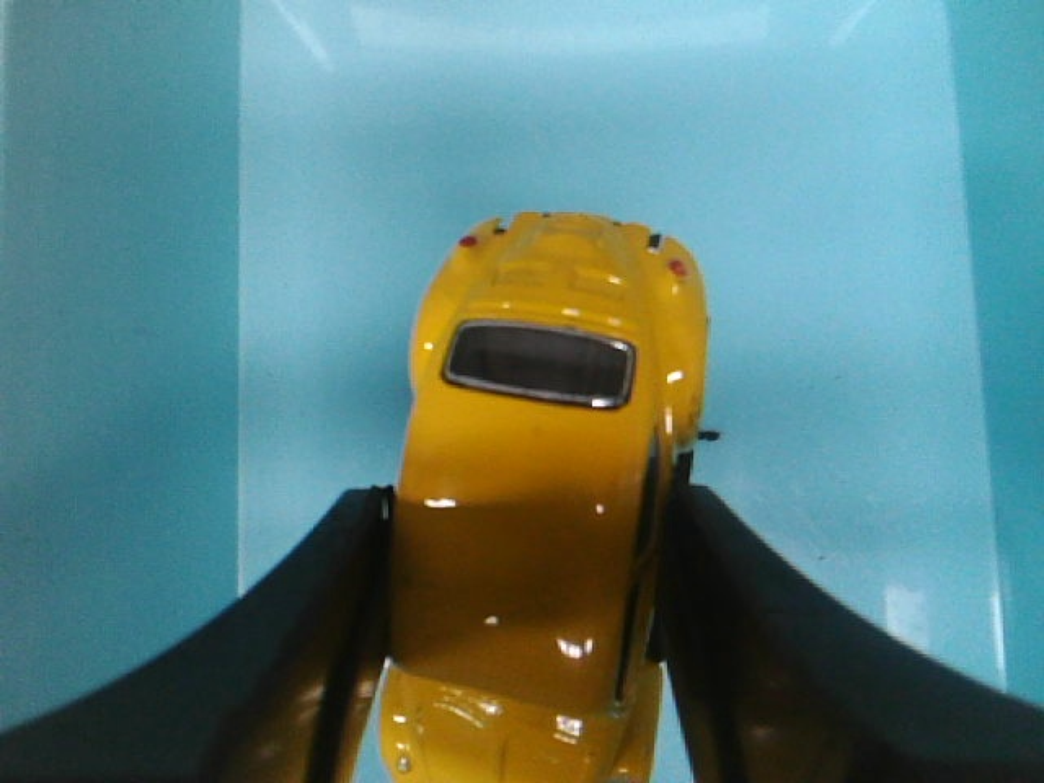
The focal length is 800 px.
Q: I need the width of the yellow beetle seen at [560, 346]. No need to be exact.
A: 0.04 meters
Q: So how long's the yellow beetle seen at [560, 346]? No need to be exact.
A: 0.07 meters
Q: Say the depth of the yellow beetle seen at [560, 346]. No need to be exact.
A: 0.11 meters
